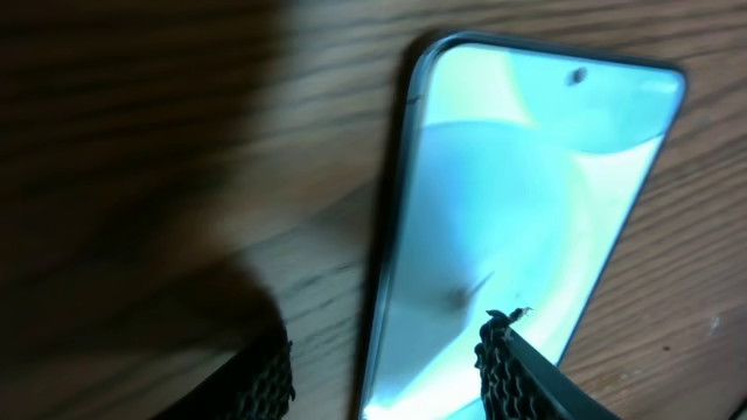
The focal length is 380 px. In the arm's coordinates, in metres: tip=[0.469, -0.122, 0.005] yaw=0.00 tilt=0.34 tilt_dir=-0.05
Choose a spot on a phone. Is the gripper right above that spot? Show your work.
Phone: at (538, 118)
Where the gripper would land: (358, 318)
Error right in the picture: about 0.040 m
Error up in the picture: about 0.054 m
Picture right, in the arm's axes = (cos(yaw), sin(yaw)) = (cos(0.00), sin(0.00)) = (1.000, 0.000)
Picture up, in the arm's axes = (-sin(yaw), cos(yaw)) = (0.000, 1.000)
Move = error right * picture right + error up * picture up = 0.040 * (1.000, 0.000) + 0.054 * (0.000, 1.000) = (0.040, 0.054) m
Target = tip + move = (0.469, -0.122) + (0.040, 0.054) = (0.509, -0.068) m
Length of the move = sqrt(0.040^2 + 0.054^2) = 0.067 m
Lined up (within 0.02 m)? 0.067 >= 0.02, so no
